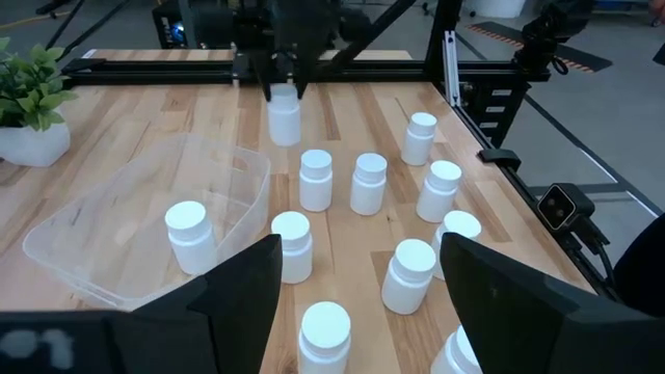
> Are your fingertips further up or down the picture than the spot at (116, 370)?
up
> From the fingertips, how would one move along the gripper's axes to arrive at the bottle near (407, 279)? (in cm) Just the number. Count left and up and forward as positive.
[-5.3, -11.8, +15.2]
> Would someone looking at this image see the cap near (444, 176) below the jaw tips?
no
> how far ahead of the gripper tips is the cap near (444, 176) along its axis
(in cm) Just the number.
26.7
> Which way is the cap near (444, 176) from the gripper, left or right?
right
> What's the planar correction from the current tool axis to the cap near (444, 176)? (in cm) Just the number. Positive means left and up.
[-11.2, -5.9]
